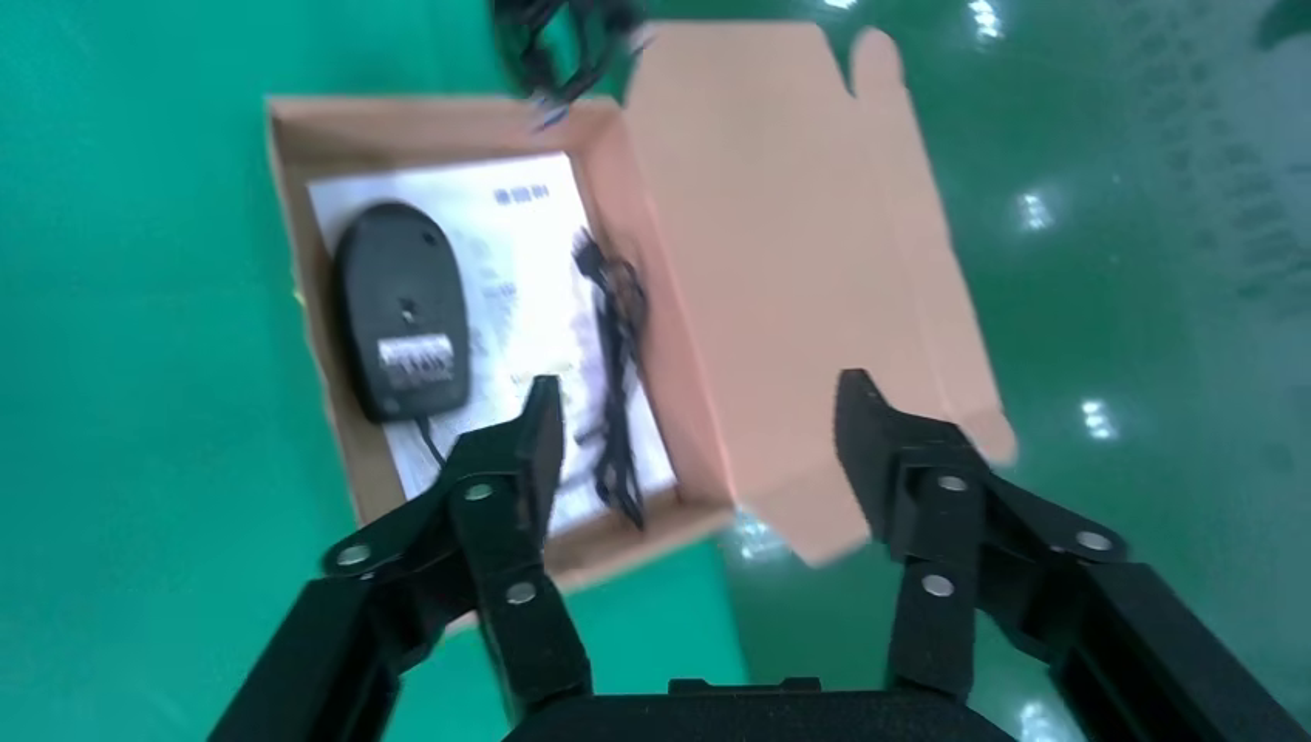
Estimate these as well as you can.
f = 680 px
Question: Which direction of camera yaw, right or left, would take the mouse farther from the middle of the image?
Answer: right

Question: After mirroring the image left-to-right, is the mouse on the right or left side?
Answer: right

